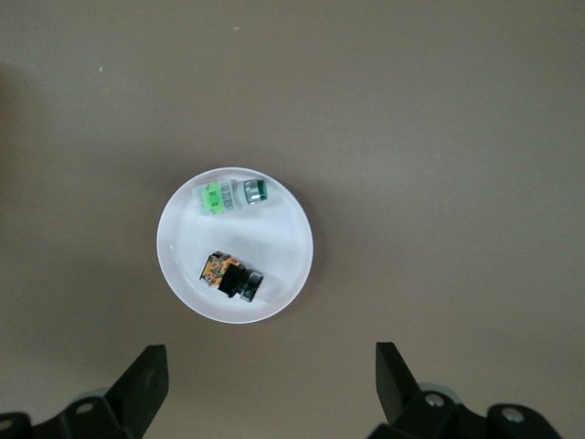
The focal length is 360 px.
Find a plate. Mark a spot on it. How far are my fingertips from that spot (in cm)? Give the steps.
Where the fingertips would meet: at (271, 349), depth ≈ 16.4 cm
Plate: at (267, 235), depth ≈ 42.1 cm
Ahead = object depth − fingertip depth = 42.1 − 16.4 = 25.7 cm
Right of the fingertips ≈ -2.1 cm
Down from the fingertips ≈ -4.3 cm
Straight-line distance = √(ahead² + right² + down²) = √(25.7² + (-2.1)² + (-4.3)²) = 26.1 cm
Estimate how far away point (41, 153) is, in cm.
43.3
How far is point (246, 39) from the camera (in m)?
0.396
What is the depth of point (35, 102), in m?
0.425
